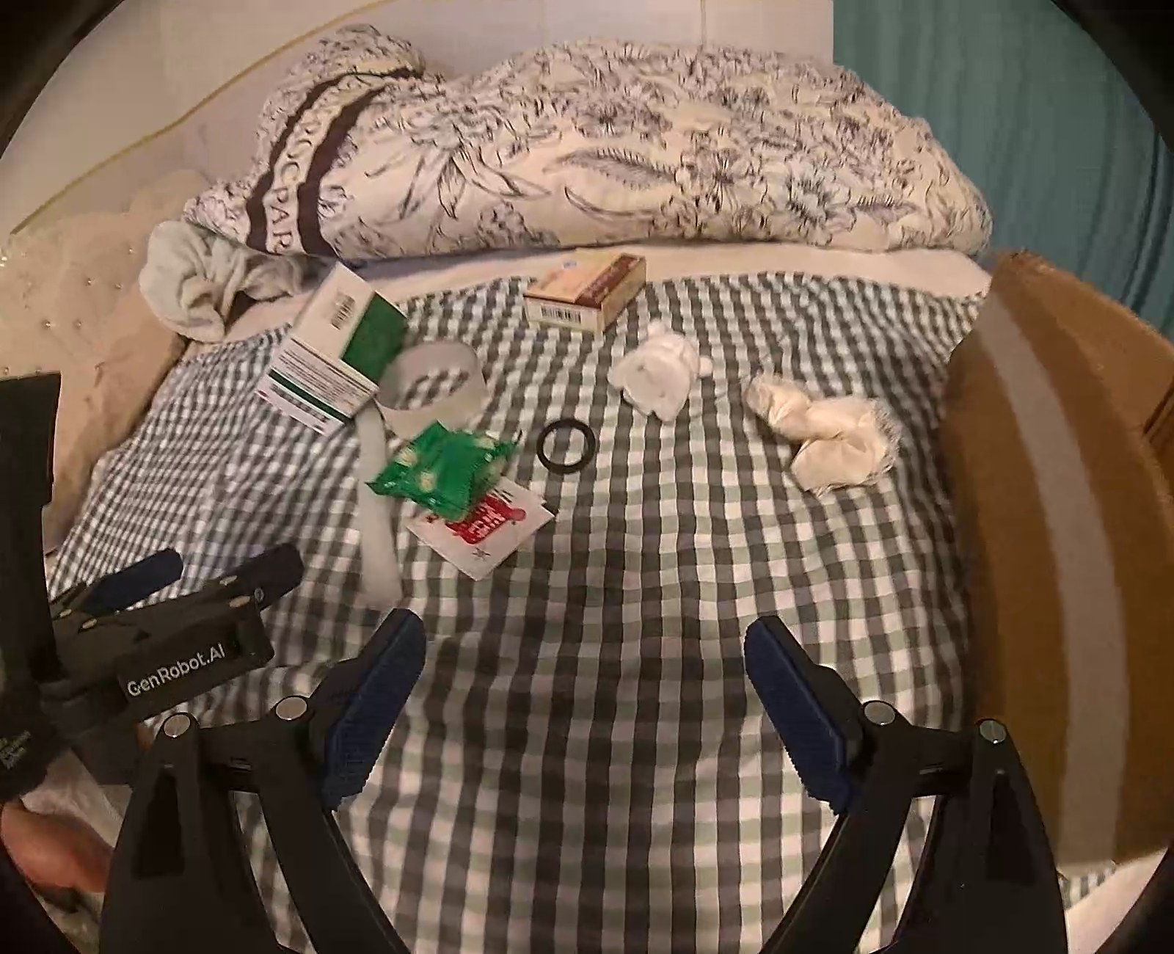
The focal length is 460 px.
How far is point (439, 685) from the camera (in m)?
0.187
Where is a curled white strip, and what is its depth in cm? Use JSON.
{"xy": [433, 382], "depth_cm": 33.0}
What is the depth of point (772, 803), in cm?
14.3
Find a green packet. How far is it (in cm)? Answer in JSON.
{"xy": [440, 470], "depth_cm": 24.0}
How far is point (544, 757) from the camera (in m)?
0.167
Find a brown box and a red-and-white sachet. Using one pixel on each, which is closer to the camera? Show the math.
Brown box: at (587, 290), depth ≈ 33.9 cm
Red-and-white sachet: at (480, 533), depth ≈ 23.3 cm
Compare the depths: 23.3 < 33.9
Closer: red-and-white sachet
